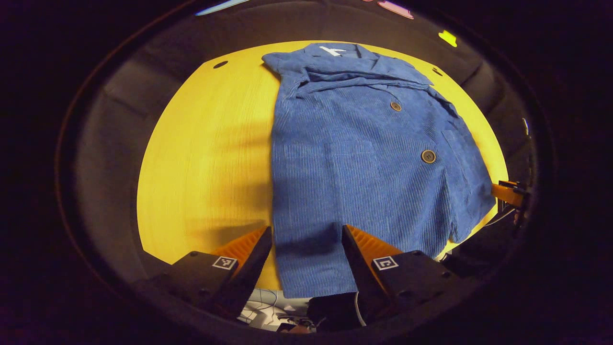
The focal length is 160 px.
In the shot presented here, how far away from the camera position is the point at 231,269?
0.064 meters

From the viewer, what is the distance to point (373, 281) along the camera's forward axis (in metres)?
0.060

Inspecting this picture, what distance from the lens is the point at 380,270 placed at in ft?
0.201

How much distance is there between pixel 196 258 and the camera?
6.5 cm

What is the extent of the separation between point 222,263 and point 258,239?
0.145 ft

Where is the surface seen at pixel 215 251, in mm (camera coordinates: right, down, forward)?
(-66, 61, 85)

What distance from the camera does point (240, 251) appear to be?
9.0 cm

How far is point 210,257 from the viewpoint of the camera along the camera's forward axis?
0.230 feet

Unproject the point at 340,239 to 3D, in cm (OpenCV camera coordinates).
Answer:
(3.4, 7.0, 13.9)

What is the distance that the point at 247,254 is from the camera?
88 mm

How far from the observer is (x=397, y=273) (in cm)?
5.5

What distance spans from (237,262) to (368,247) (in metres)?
0.089

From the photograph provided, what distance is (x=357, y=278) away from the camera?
0.084 m

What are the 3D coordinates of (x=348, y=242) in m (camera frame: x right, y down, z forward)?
(0.036, 0.062, 0.114)
